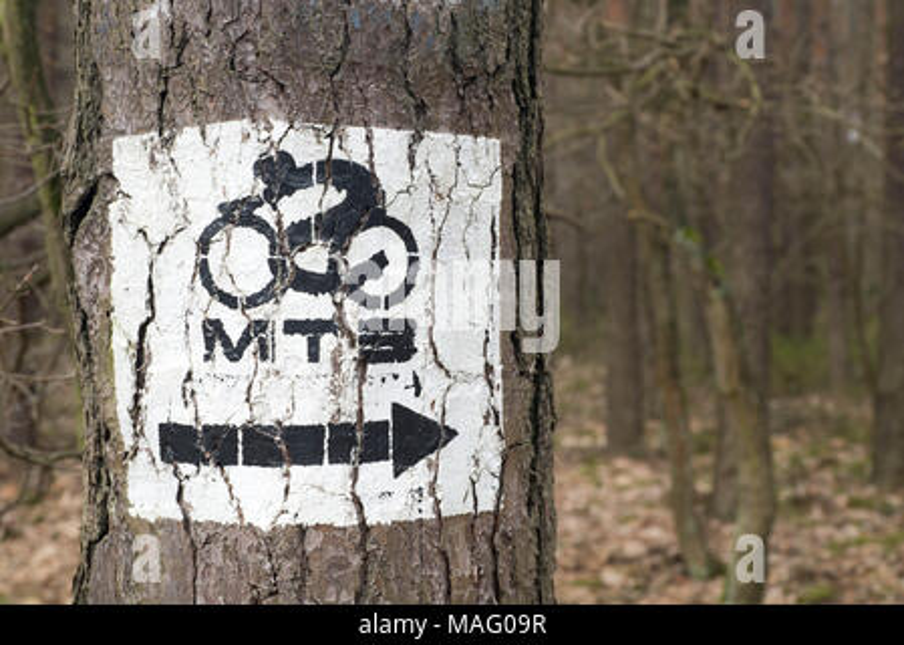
Would a 20 cm slot accommodate the white painted square widthwise? Reply YES or NO. NO
